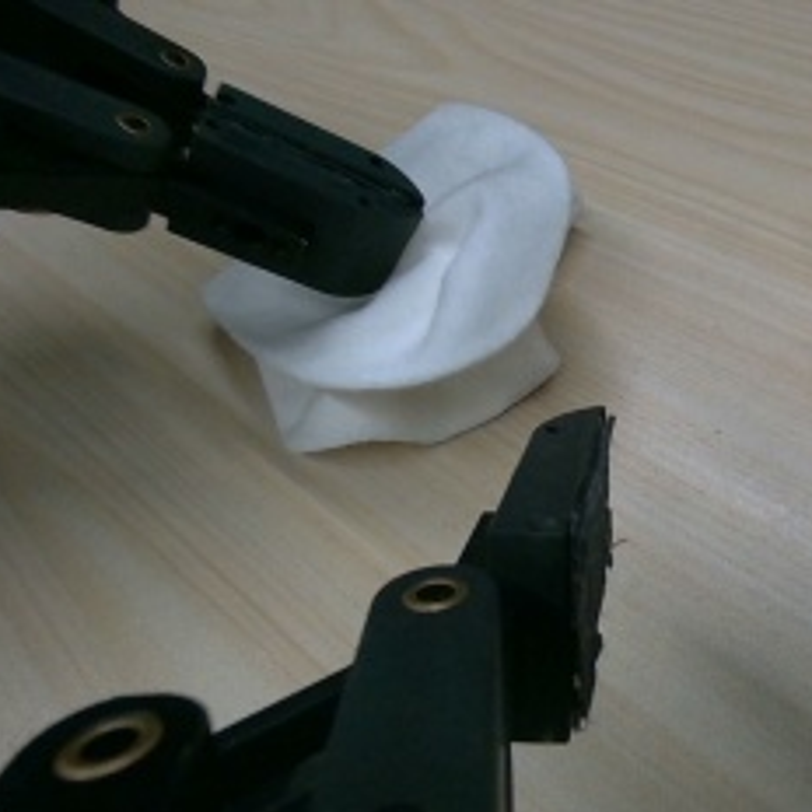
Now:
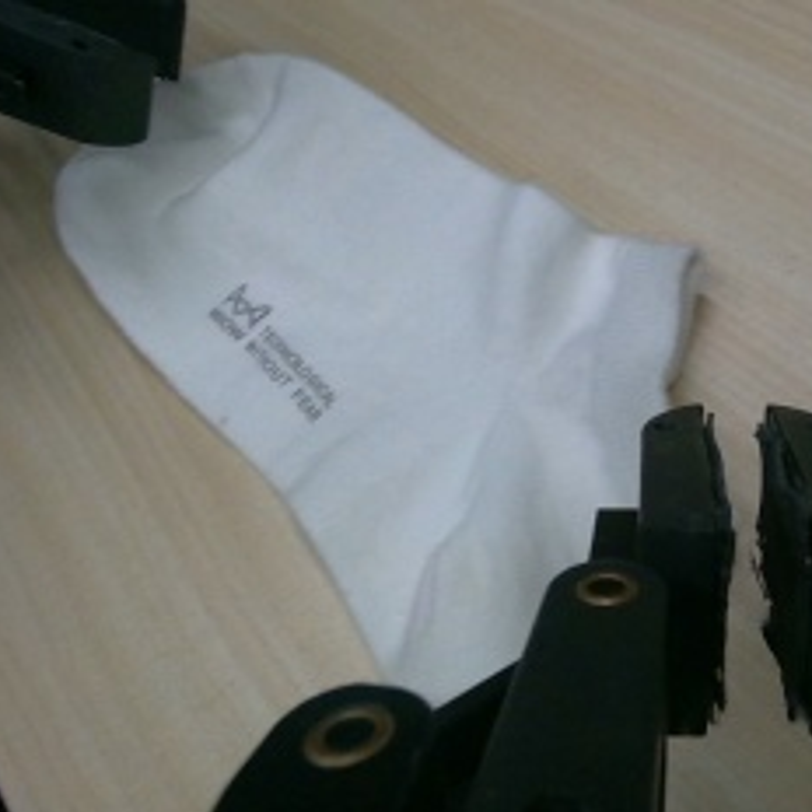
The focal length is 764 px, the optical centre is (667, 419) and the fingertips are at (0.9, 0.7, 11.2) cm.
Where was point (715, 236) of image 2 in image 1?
[572, 346]
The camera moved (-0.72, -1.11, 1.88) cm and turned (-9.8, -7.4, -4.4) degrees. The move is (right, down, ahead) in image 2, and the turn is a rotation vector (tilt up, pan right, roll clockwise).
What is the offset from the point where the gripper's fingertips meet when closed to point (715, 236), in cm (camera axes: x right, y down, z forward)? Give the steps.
In image 1: (572, 346)
Lens distortion: small
Corrected for the turn = (572, 346) rotated by (9.8, 7.4, 4.4) degrees = (681, 208)
Shift in x = 681 - 715 = -34 px
Pixels from centre = 681 - 667 = 14 px
Depth = (focal length * move right - pixels from centre * move ahead) / shift = (764 * (-0.72) - 14 * 1.88) / (-34) = (-550.08 - 26.32) / (-34) = -576.4 / (-34) = 17.0 cm
Right of the camera = (x - centre x) * depth / focal length = (715 - 667) * 17.0 / 764 = 1.1 cm
Down from the camera = (y - centre y) * depth / focal length = (236 - 419) * 17.0 / 764 = -4.1 cm
From the fingertips = (right, down, depth) - fingertips = (1.1, -4.1, 17.0) - (0.9, 0.7, 11.2) = (0.2, -4.8, 5.8) cm
Between the fingers? no
